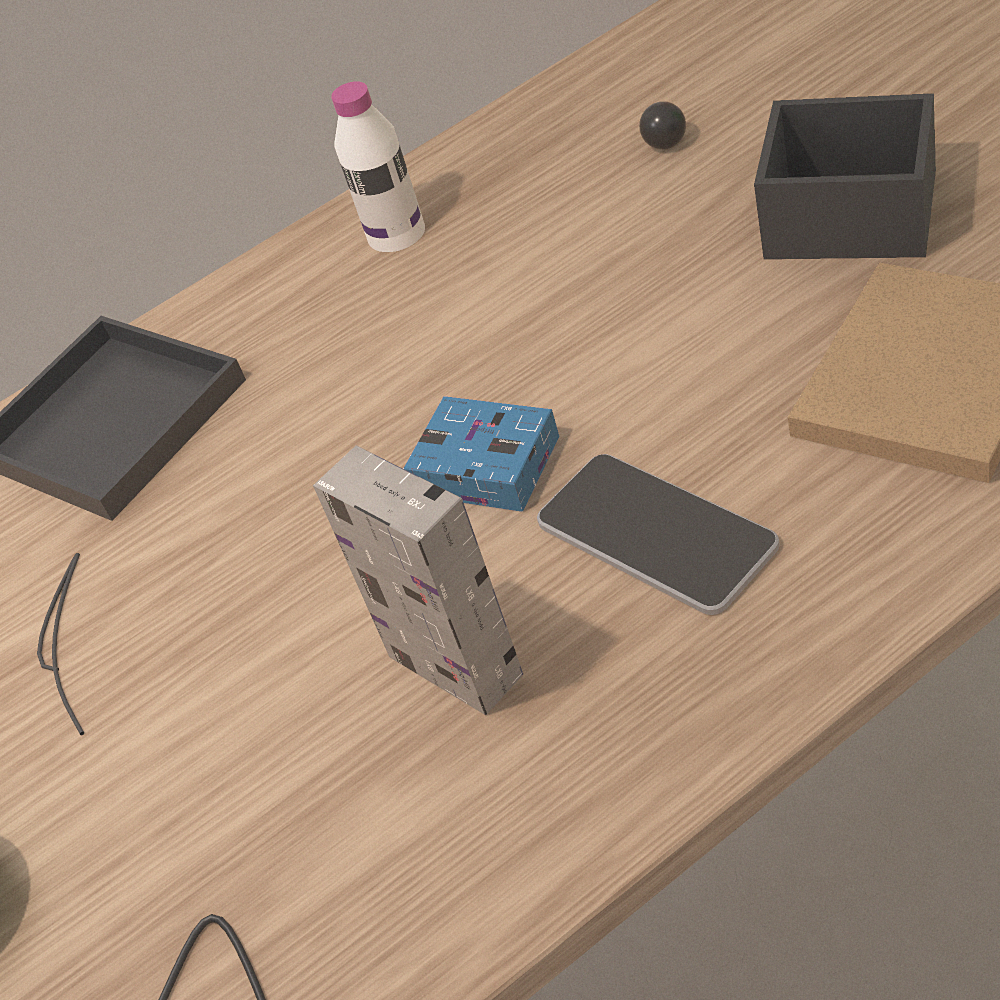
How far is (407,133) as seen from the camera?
2.88 m

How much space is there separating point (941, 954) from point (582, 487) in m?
0.81

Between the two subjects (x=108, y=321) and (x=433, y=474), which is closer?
(x=433, y=474)

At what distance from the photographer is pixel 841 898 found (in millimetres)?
1686

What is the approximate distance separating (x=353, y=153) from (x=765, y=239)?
1.104ft

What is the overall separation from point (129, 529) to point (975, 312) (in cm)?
63.3

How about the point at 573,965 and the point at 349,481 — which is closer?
the point at 349,481

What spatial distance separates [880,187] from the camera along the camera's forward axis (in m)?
1.16

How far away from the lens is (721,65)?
1428 mm

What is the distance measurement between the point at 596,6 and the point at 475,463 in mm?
2141

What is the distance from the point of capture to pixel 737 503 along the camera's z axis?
1.07 meters

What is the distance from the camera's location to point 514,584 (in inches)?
41.84

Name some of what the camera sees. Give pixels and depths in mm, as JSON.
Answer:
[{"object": "bin", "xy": [847, 201], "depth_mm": 1173}, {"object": "tray", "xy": [111, 414], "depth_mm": 1276}]

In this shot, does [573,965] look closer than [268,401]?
No

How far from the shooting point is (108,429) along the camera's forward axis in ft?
4.15

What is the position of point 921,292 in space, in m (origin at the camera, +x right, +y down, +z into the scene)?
(0.303, -0.149, 1.139)

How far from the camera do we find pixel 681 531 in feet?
3.45

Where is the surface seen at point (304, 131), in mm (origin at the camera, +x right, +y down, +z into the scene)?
(-365, -687, 2958)
